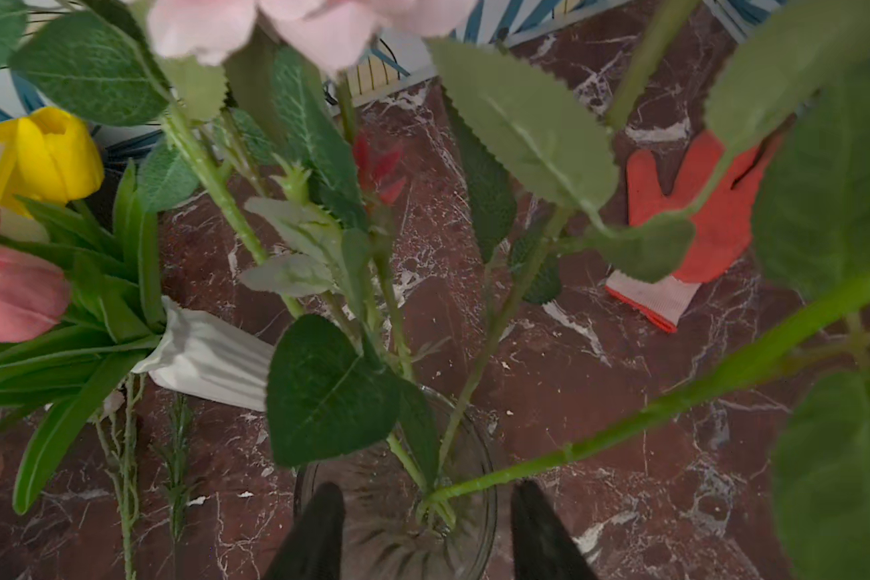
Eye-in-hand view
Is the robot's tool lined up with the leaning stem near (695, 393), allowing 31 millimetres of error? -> no
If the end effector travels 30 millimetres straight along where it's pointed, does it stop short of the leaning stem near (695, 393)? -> no
